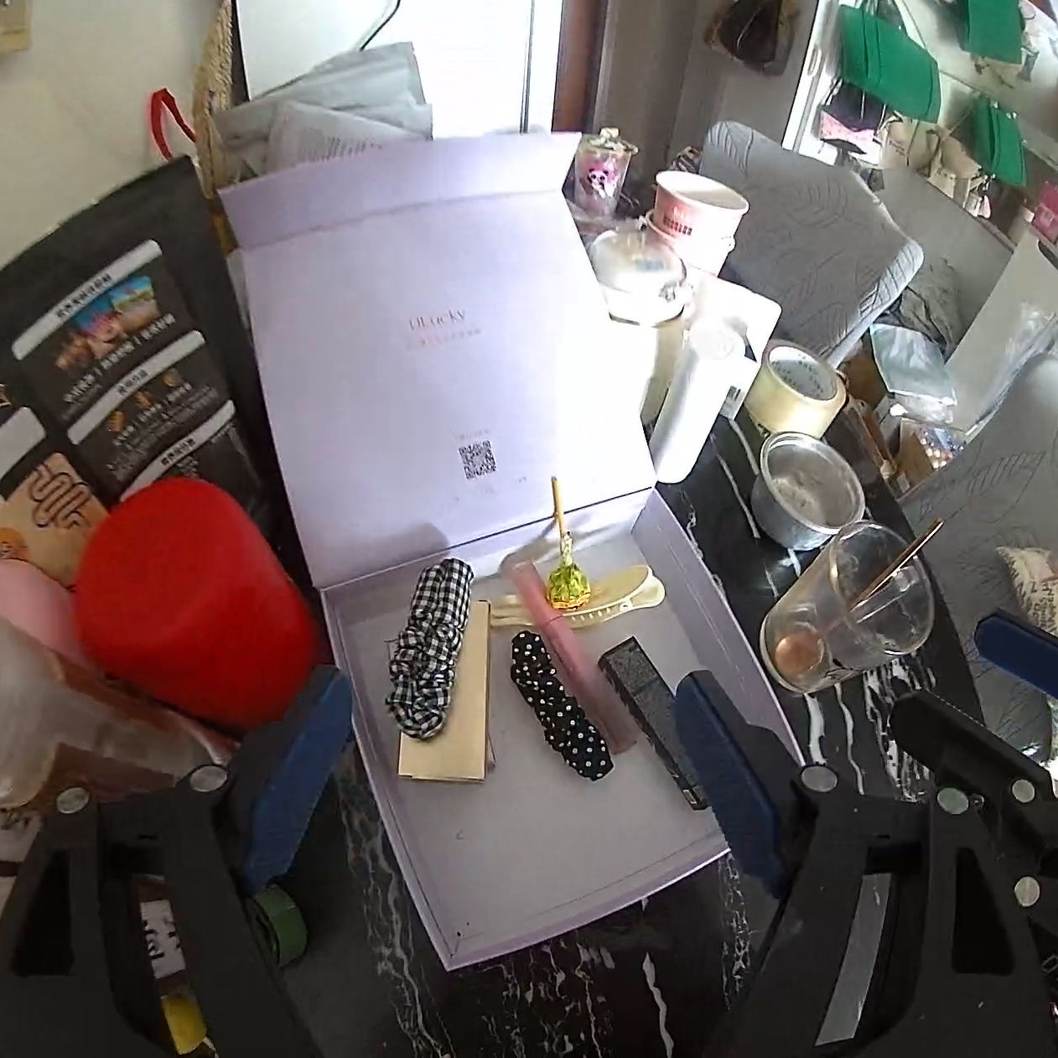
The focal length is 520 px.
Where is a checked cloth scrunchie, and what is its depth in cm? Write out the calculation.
Position in the image: (424, 658)
Edges: (396, 640), (459, 653)
Apparent size = sqrt((459 - 396)^2 + (653 - 640)^2) = 64 px
True size: about 3.1 cm
Depth = focal length * true size / apparent size = 520 * 3.1 / 64 = 25.2 cm
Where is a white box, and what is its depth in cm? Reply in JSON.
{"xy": [382, 238], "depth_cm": 28.1}
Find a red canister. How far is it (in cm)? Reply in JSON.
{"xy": [186, 605], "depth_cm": 17.6}
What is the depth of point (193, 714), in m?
0.204
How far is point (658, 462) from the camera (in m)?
0.395
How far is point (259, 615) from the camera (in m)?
0.208
